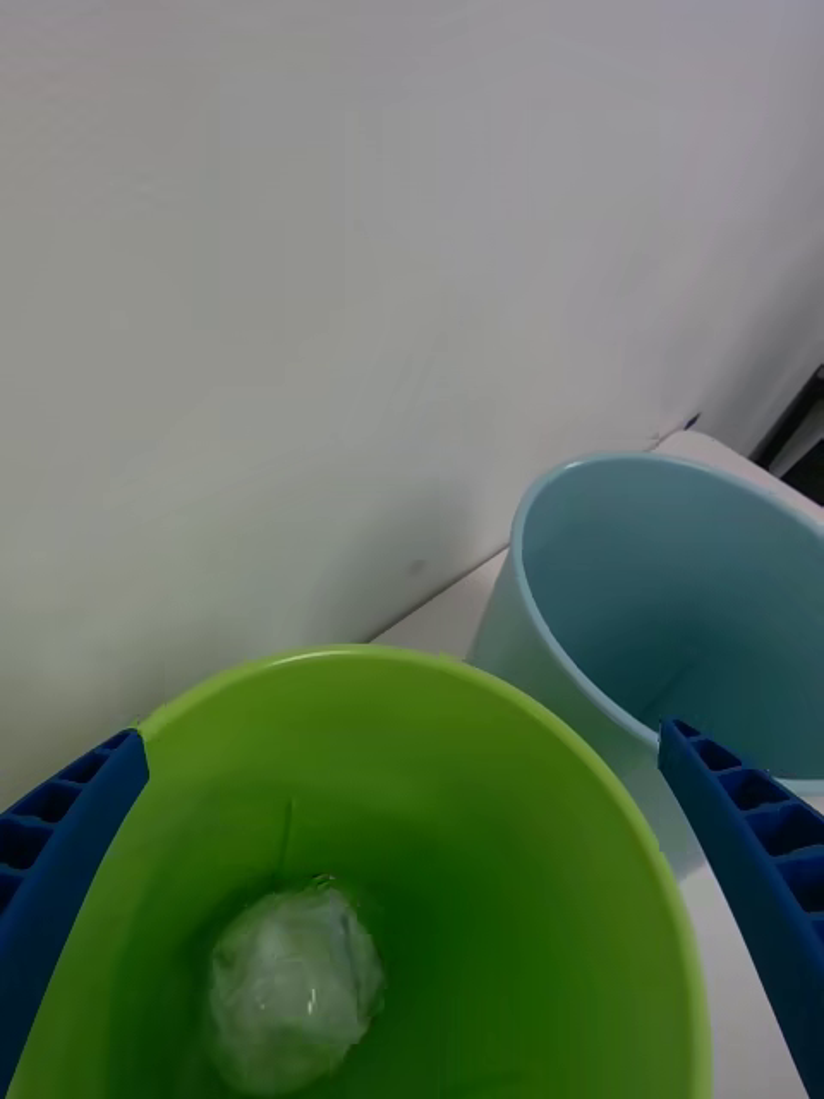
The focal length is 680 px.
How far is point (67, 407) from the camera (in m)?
0.218
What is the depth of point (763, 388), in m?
0.948
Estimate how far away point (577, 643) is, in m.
0.404
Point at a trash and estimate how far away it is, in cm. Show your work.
Position in the image: (294, 989)
Edges: (210, 1015), (380, 962)
Size in pixels = √((380 − 210)² + (1015 − 962)²) = 178 px
True size ≈ 7.6 cm
Distance = focal length × true size / size in pixels = 680 × 7.6 / 178 = 29.0 cm
